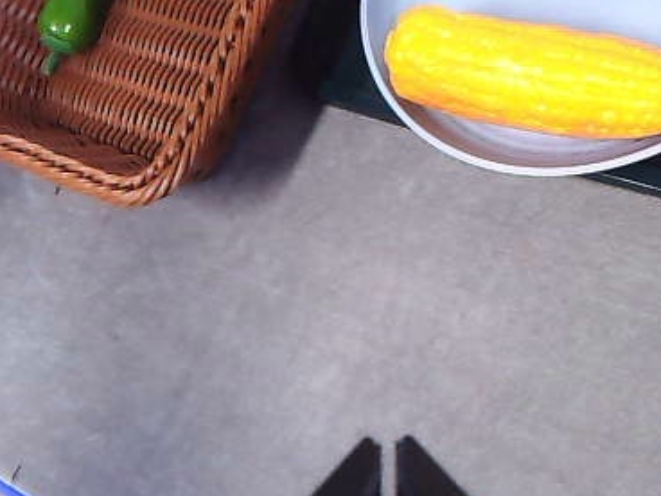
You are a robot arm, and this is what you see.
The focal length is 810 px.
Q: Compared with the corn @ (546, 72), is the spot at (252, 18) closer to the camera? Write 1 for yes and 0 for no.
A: 0
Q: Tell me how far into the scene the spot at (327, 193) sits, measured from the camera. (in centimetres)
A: ~40.8 cm
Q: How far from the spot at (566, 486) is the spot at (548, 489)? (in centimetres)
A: ~0.7 cm
